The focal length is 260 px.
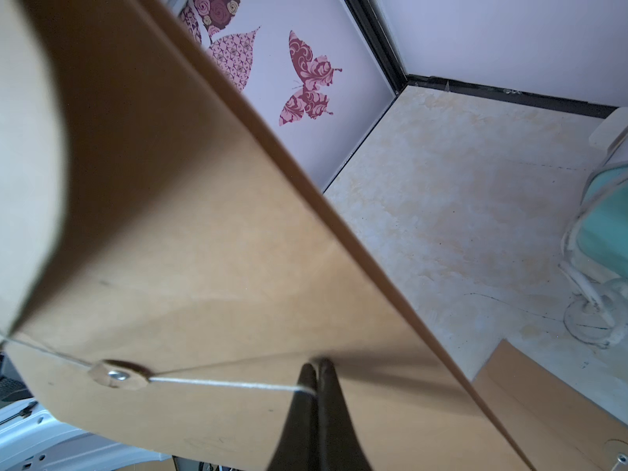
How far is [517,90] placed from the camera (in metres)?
0.454

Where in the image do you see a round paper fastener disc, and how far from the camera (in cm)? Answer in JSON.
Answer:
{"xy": [119, 374], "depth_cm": 11.6}

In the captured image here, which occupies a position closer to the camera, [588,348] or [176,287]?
[176,287]

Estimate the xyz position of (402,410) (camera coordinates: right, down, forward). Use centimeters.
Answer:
(3.4, 6.3, 10.4)

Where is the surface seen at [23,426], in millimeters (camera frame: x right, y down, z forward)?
(-281, 173, 262)

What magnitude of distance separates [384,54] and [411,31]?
0.087m

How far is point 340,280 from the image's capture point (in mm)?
65

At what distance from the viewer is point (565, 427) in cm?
27.4

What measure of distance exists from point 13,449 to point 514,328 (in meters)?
0.562

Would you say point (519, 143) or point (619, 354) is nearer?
point (619, 354)

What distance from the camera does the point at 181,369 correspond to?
10.7 centimetres

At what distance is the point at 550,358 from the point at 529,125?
32.4cm

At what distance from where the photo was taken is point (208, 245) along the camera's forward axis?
5.7cm

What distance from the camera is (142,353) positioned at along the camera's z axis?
0.100 m

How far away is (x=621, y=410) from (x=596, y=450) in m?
0.043

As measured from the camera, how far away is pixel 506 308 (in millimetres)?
344

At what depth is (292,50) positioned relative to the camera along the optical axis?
0.547 metres

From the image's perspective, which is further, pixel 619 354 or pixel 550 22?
pixel 550 22
